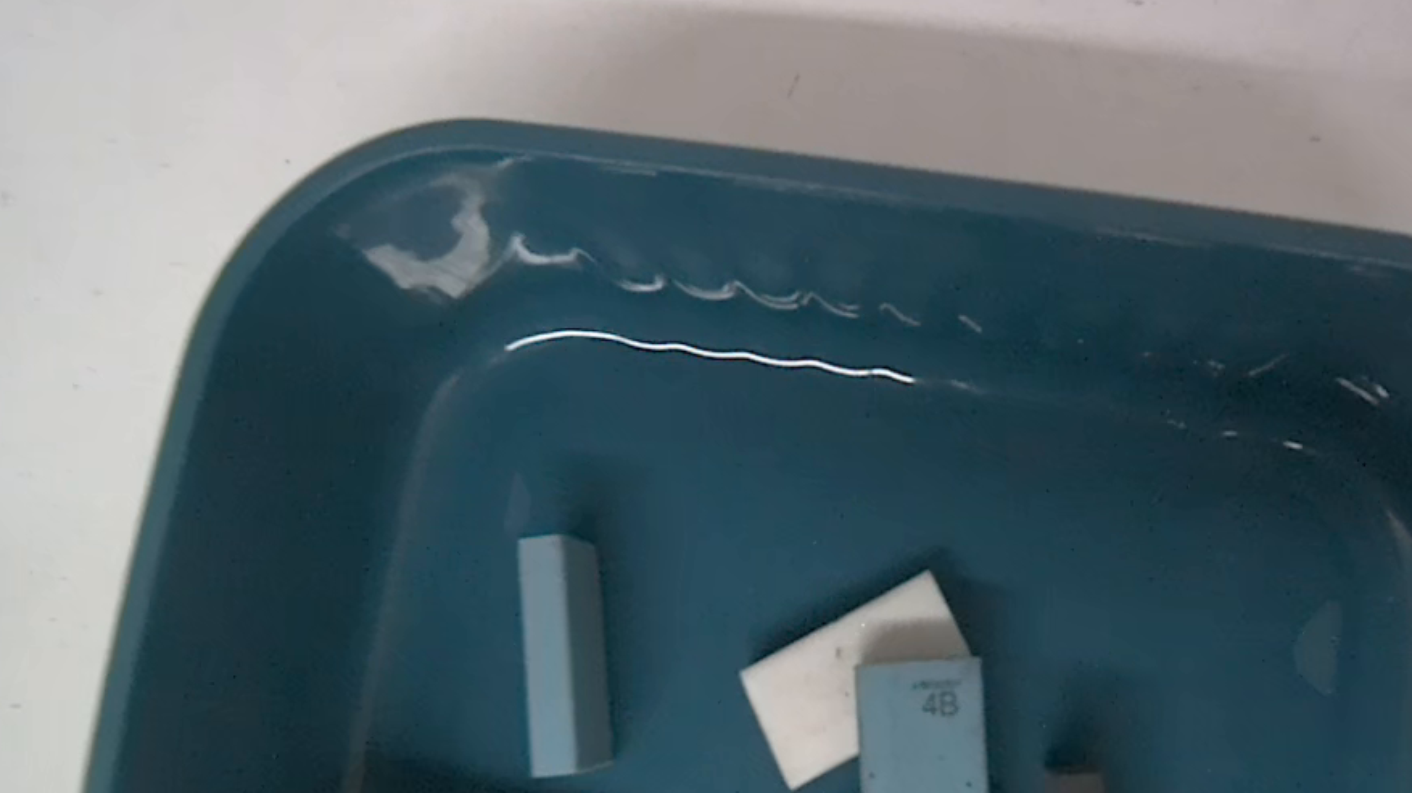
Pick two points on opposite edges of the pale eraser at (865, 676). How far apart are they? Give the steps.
Real size ~ 4.5 cm
Edge pixels: (763, 732), (959, 627)
Apparent size = sqrt((959 - 763)**2 + (732 - 627)**2) = 222 px
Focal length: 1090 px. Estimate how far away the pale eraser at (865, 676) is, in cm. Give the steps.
Depth = focal length * real size / apparent size = 1090 * 4.5 / 222 = 22.1 cm
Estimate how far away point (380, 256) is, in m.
0.208
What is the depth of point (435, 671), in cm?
24.0
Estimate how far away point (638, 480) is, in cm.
24.2
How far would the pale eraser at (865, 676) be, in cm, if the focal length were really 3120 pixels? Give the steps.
Depth = focal length * real size / apparent size = 3120 * 4.5 / 222 = 63.2 cm
